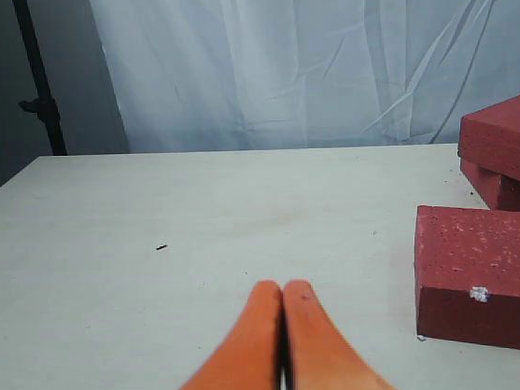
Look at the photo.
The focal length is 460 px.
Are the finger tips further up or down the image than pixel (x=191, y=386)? Up.
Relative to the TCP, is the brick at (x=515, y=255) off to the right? Yes.
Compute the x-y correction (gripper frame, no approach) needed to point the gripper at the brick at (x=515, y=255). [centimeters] 18.7 centimeters to the right, 10.1 centimeters down.
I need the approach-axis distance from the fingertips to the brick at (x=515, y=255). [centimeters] 22.5 centimeters.
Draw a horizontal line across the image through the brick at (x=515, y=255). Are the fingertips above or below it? Below.
